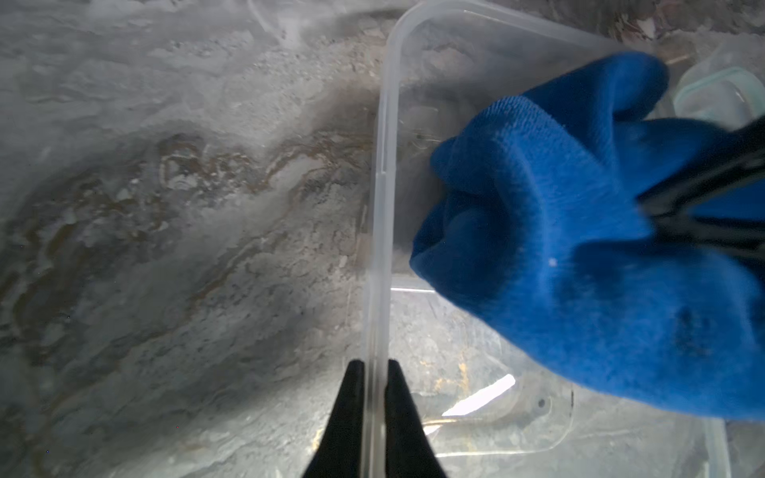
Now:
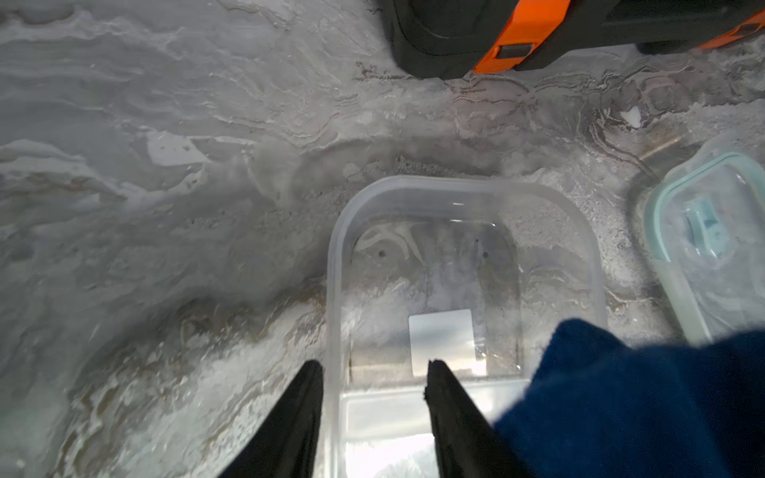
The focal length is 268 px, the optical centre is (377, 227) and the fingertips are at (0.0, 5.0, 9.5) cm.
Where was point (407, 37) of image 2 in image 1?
out of view
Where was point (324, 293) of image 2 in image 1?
[336, 149]
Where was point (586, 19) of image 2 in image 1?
out of view
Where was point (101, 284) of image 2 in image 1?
[54, 98]
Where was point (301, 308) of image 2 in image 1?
[309, 163]
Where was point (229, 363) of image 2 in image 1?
[221, 213]
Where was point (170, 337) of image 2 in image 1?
[146, 174]
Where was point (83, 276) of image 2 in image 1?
[29, 85]
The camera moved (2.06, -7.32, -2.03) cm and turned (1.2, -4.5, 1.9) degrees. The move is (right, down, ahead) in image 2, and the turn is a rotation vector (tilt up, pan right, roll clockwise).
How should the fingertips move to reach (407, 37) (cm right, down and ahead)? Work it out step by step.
Match in image 1: out of view, so can't triangulate
Depth ≈ 15.8 cm
Right of the camera ≈ 1.8 cm
Down from the camera ≈ -10.5 cm
Offset = (right, down, depth) − fingertips = (1.8, -10.5, 15.8) − (0.0, 5.0, 9.5) = (1.8, -15.5, 6.3) cm
Would closing now pinch that exact spot? no
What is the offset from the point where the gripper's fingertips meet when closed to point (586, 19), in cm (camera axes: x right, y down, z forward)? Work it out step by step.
Match in image 1: out of view, so can't triangulate
Depth ≈ 16.2 cm
Right of the camera ≈ 12.7 cm
Down from the camera ≈ -11.8 cm
Offset = (right, down, depth) − fingertips = (12.7, -11.8, 16.2) − (0.0, 5.0, 9.5) = (12.7, -16.8, 6.7) cm
Would closing now pinch that exact spot? no
